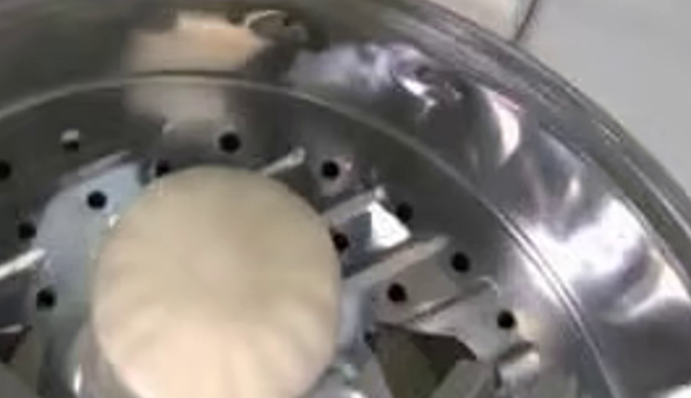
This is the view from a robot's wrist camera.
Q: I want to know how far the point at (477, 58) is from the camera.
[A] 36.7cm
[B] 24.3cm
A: B
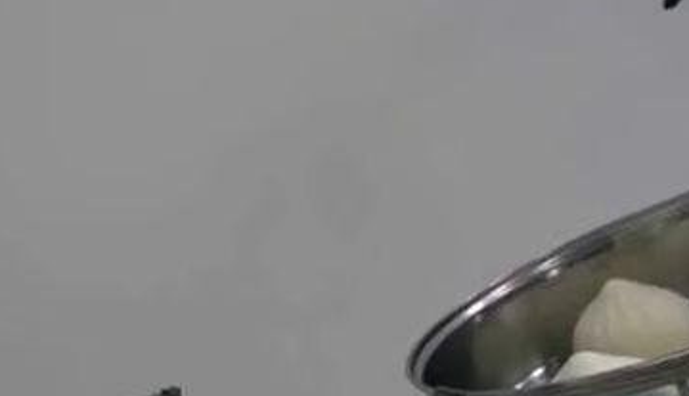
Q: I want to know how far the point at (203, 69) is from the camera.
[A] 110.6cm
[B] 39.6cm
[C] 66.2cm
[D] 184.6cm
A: C
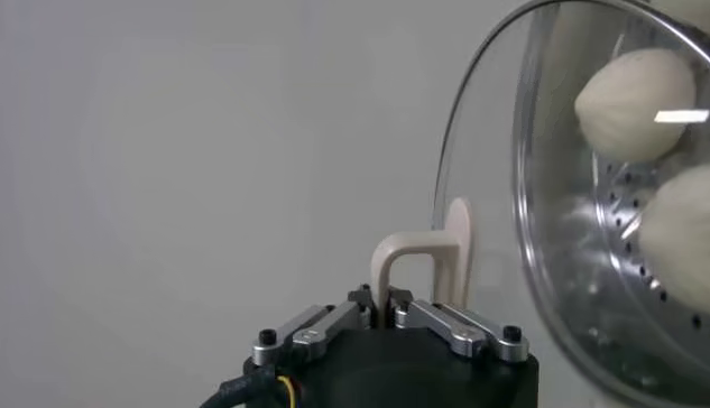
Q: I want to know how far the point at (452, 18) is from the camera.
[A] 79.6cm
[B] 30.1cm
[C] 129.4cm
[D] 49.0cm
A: D
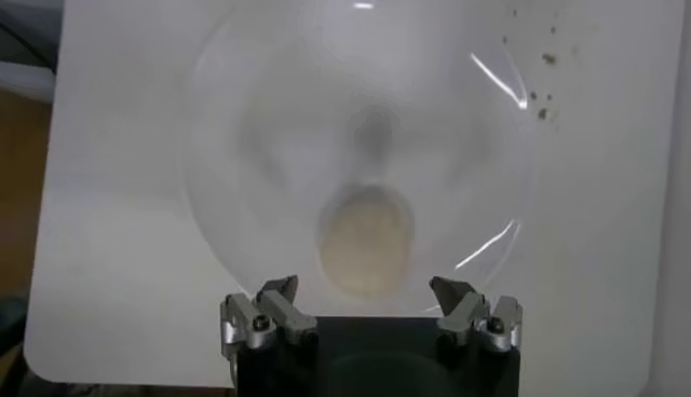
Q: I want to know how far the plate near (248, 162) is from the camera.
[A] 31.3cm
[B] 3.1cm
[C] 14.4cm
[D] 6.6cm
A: A
